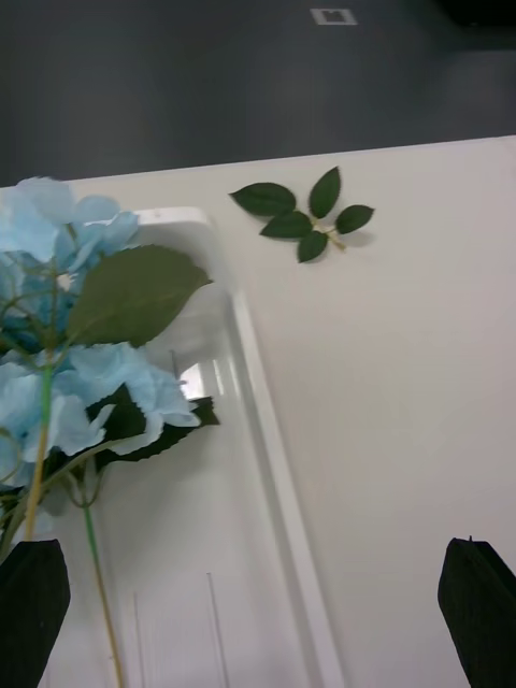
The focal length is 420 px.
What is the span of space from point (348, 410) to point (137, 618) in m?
0.227

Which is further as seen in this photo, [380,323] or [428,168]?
[428,168]

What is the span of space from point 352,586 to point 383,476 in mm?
88

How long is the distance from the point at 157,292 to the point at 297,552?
0.655ft

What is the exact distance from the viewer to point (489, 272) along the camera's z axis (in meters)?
0.471

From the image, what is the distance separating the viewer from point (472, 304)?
0.447 metres

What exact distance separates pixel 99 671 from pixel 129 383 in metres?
0.185

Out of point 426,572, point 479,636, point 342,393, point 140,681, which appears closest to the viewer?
point 479,636

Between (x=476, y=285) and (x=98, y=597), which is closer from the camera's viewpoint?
(x=98, y=597)

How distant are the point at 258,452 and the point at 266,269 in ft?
0.634

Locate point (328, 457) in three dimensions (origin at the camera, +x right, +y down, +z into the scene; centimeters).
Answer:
(6.1, 9.6, 35.5)

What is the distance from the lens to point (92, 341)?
10.92 inches

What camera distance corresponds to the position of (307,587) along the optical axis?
0.898 ft

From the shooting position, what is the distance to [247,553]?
30.6 centimetres

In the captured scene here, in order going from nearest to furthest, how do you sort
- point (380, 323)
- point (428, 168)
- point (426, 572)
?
point (426, 572)
point (380, 323)
point (428, 168)

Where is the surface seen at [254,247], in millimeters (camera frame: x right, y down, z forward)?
(-2, -103, 448)

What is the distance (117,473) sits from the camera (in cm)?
32.0

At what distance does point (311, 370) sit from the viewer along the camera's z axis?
1.283ft

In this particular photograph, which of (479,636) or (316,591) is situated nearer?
(479,636)

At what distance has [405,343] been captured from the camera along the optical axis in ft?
1.363

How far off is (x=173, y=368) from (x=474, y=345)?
0.298 m

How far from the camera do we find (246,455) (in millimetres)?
338

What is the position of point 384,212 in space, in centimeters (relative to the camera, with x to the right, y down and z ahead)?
(15.1, -15.6, 49.5)
